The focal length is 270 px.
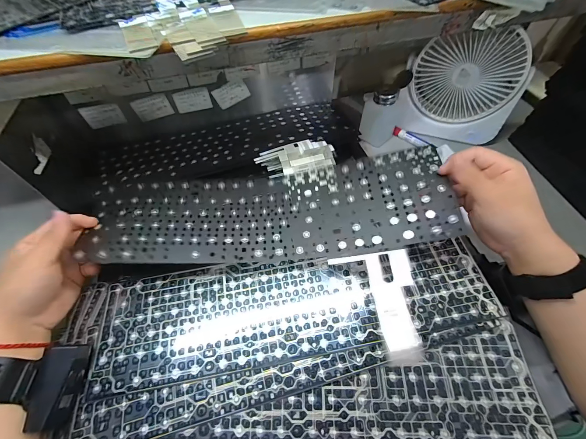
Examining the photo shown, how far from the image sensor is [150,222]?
1.048ft

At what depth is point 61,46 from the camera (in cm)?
26.5

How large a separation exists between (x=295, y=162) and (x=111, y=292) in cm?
30.1

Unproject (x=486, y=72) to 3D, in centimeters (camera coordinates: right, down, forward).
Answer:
(31.4, -23.9, 43.9)

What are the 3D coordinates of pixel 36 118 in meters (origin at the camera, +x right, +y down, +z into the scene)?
(-0.359, -0.141, 0.378)

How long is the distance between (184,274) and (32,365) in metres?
0.155

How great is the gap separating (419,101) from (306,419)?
540mm

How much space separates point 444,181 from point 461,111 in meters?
0.284

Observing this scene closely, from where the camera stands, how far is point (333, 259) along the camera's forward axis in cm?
29.9

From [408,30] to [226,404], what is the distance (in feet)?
1.465

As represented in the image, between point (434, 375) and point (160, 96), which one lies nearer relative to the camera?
point (434, 375)

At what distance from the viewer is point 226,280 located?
1.051 feet

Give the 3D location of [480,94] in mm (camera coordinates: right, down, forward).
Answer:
(325, -216, 468)

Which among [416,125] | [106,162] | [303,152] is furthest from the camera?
[416,125]

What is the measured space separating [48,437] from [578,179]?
74.5cm

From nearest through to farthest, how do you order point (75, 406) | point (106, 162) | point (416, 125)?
point (75, 406) < point (106, 162) < point (416, 125)

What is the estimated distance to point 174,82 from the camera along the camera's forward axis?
1.475 feet

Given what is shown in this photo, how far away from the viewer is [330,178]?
1.138 feet

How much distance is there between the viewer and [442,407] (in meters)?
0.251

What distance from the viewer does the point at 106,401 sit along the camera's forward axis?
10.23 inches

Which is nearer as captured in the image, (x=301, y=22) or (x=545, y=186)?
(x=301, y=22)

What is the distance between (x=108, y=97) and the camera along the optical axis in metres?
0.447

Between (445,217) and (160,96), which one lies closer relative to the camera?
(445,217)
